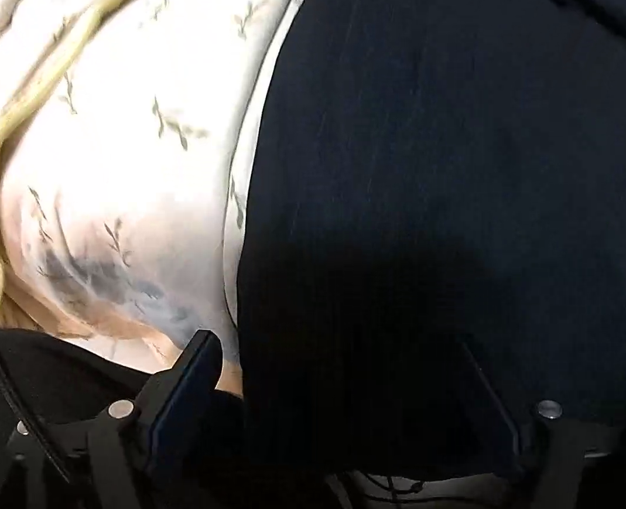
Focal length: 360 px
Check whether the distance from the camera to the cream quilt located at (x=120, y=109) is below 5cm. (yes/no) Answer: No
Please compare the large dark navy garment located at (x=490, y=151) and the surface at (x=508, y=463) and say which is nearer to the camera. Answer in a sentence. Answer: The nearer one is the surface at (x=508, y=463).
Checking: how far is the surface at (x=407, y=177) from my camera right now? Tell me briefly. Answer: 11.6cm, roughly.
